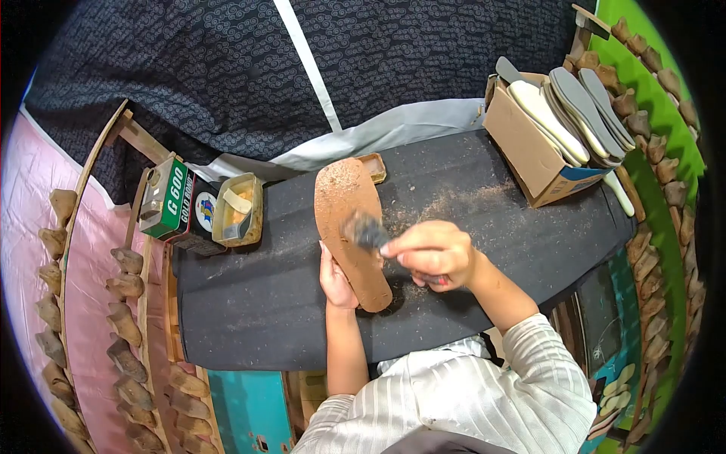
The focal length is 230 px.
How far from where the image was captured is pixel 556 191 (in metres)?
0.360

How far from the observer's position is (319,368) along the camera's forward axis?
0.416 meters

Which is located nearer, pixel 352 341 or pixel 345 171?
pixel 345 171

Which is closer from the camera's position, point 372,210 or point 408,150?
point 372,210

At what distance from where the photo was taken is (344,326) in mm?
339

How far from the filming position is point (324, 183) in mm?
297

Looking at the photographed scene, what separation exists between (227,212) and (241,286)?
20.6 cm

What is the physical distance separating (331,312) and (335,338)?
5.1 centimetres

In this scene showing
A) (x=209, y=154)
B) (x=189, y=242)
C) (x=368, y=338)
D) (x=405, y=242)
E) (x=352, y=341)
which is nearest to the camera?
(x=405, y=242)

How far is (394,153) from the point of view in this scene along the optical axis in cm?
55.4

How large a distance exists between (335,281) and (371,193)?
0.423 ft

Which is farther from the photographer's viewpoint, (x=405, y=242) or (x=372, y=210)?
(x=372, y=210)

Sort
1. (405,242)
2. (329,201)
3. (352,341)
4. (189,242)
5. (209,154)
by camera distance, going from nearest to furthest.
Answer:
(405,242) → (329,201) → (352,341) → (189,242) → (209,154)

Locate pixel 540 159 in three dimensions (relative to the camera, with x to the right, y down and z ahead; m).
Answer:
(0.359, -0.134, 0.336)

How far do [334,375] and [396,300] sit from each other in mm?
188

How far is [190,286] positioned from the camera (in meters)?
0.547

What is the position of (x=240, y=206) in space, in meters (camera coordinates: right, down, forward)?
(-0.311, -0.059, 0.569)

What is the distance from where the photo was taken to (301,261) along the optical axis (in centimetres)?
52.0

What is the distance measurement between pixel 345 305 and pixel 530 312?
29.1 cm

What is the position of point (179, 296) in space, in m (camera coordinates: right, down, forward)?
(-0.531, 0.205, 0.527)

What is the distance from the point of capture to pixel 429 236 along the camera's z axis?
20.1 cm

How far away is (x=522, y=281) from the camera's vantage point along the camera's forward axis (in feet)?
1.266

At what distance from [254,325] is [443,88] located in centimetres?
85.8
